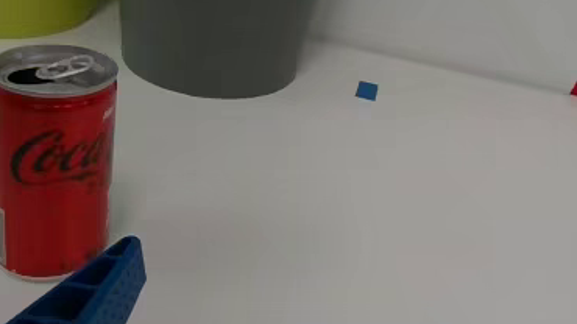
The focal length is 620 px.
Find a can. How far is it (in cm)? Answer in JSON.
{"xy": [55, 123], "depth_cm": 25.7}
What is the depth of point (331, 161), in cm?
45.0
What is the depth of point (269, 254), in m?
0.34
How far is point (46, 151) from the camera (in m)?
0.26
